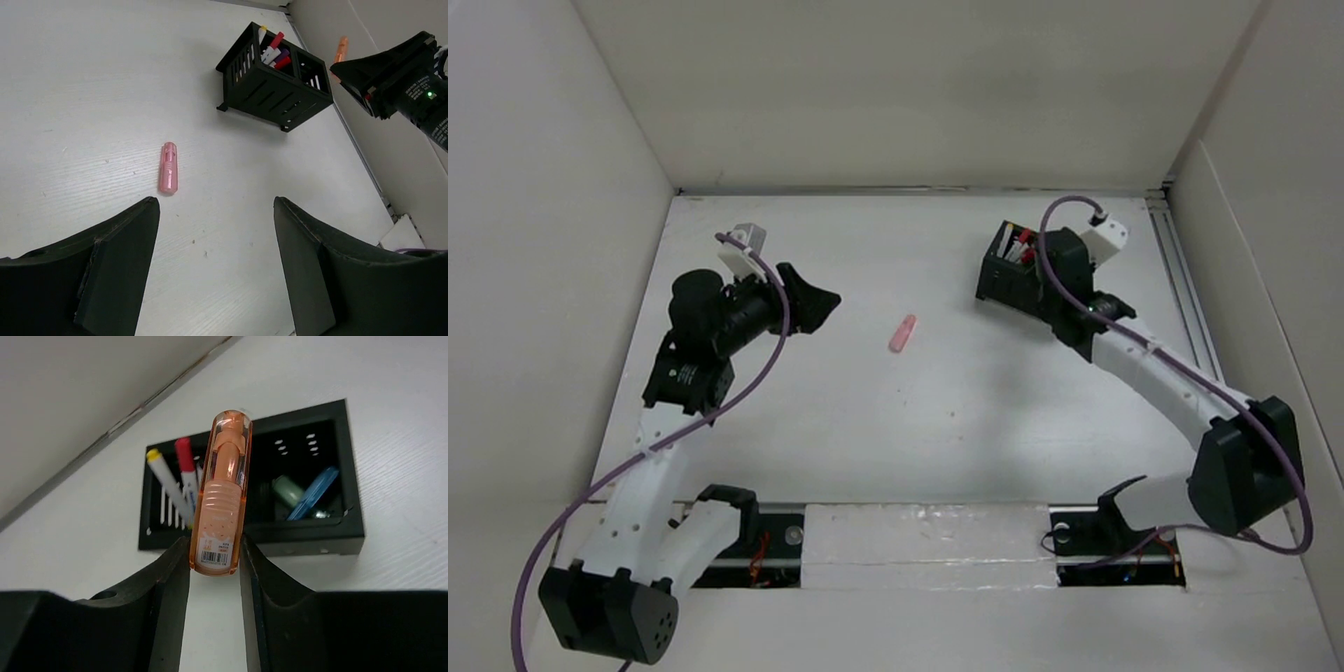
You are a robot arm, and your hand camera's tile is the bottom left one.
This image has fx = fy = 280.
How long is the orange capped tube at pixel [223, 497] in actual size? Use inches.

I'd guess 3.3in.

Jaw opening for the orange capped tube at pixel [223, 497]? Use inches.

1.0in

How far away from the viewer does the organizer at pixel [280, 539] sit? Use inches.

It's roughly 7.8in from the lens.

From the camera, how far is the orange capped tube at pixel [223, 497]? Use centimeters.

Close to 13.9cm.

